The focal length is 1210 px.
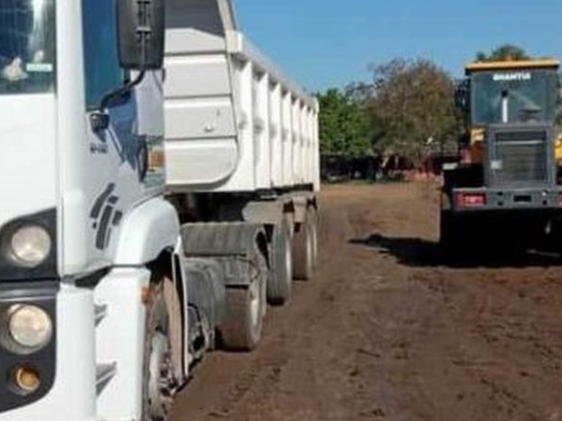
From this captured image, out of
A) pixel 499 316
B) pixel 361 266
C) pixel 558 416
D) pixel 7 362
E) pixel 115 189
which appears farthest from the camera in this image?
pixel 361 266

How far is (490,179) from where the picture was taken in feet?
59.8

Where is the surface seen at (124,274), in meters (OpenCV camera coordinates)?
(-0.81, 0.34, 6.34)

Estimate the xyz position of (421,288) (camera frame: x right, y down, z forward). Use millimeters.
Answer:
(1896, 1061, 16371)

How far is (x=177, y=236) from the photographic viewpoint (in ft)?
25.3

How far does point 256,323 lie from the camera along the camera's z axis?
11415 millimetres

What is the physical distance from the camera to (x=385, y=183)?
244 ft

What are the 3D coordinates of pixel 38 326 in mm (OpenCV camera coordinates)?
(-1104, 528, 5541)

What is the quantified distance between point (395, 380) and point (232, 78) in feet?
10.1

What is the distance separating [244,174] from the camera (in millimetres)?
11360

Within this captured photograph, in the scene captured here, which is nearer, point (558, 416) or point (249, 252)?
point (558, 416)

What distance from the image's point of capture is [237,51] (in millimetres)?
10886

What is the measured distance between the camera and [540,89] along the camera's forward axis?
64.1 ft

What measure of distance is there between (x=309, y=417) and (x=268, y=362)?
2304 mm

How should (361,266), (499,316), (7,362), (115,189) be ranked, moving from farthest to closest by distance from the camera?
1. (361,266)
2. (499,316)
3. (115,189)
4. (7,362)

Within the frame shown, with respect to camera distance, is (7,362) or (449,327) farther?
(449,327)

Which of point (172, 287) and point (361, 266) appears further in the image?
point (361, 266)

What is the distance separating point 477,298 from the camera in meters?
15.2

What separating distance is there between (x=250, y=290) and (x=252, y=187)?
117cm

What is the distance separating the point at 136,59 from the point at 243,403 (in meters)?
3.50

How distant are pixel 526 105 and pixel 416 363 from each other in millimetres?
9947

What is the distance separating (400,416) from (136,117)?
9.11 ft

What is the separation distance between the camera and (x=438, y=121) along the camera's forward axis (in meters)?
79.0
